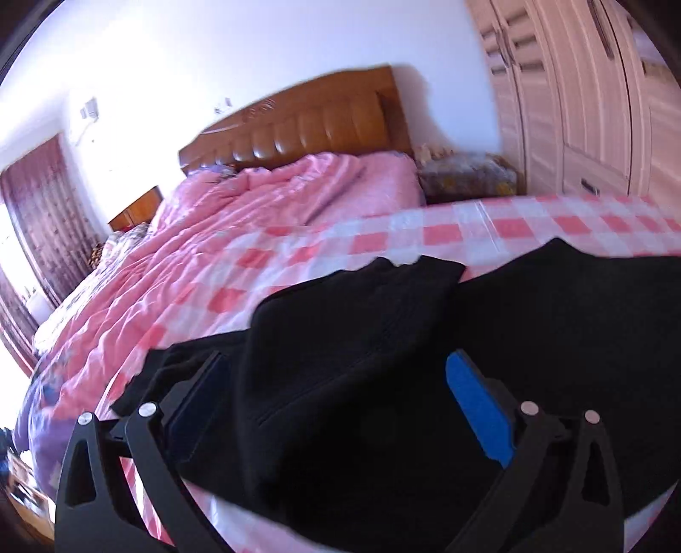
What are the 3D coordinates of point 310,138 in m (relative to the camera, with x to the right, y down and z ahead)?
(-0.171, -0.895, 1.468)

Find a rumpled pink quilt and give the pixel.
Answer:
[255, 204]

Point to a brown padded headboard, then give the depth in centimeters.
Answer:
(306, 123), 142.7 centimeters

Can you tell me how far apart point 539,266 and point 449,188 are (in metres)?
1.204

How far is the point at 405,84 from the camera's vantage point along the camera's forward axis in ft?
4.113

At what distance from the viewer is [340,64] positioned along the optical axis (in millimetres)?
1251

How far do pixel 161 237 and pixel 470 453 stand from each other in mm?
1304

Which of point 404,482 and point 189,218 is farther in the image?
point 189,218

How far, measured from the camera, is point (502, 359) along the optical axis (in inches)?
7.19

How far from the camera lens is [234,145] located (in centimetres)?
163.0

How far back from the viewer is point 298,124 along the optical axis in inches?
56.83

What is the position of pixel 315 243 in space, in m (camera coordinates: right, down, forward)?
(-0.039, -0.066, 0.461)

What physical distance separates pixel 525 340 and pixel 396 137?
1.551 metres

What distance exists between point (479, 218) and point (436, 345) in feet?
0.835

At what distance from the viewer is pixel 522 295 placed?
21.9 centimetres

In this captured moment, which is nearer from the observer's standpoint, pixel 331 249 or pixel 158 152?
pixel 331 249

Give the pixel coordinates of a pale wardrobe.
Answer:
(574, 106)

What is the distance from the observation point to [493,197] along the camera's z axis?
1197 mm

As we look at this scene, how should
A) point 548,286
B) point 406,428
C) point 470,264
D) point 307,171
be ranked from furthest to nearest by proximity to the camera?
point 307,171 > point 470,264 > point 548,286 > point 406,428

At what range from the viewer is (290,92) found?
1359mm
